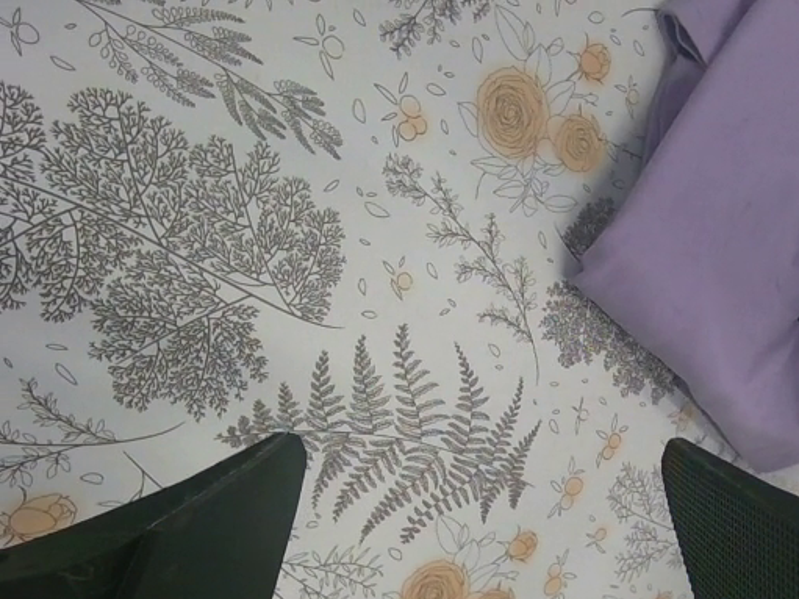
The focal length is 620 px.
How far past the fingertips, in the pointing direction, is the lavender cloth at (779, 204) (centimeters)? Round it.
23 cm
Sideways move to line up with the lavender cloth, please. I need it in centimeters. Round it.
18 cm to the right
